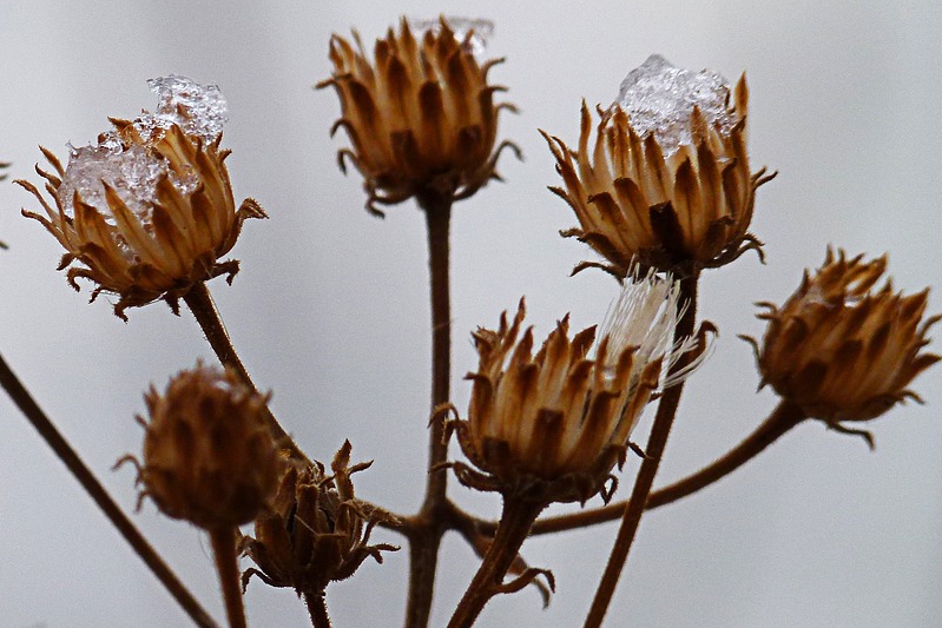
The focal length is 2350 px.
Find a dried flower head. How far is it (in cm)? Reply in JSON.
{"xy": [571, 396], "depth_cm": 10.2}
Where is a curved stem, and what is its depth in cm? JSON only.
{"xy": [597, 605], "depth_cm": 11.2}
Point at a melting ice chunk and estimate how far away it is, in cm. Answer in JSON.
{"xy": [672, 101], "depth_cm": 11.5}
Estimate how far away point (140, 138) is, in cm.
11.2
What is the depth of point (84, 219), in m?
0.110
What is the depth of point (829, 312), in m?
0.113
